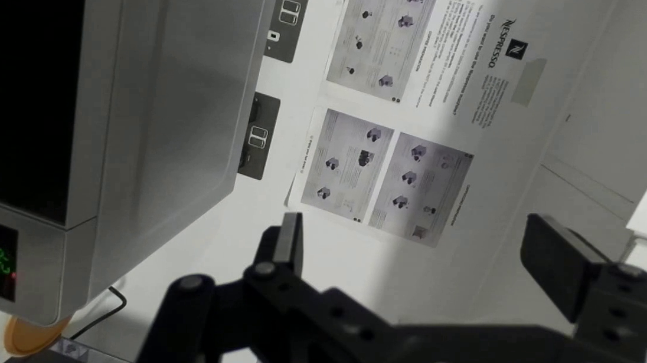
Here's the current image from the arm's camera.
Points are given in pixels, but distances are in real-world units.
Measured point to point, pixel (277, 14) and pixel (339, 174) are 26.8 centimetres apart.
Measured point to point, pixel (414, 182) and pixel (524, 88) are 21.3 centimetres apart.
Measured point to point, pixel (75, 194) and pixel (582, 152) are 52.6 centimetres apart.
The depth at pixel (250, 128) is 72.0 centimetres.
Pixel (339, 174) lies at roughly 71.1 centimetres from the camera.
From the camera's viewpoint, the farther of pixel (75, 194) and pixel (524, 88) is pixel (524, 88).
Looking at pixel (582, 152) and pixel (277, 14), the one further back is pixel (277, 14).
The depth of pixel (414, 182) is 69.0 centimetres.
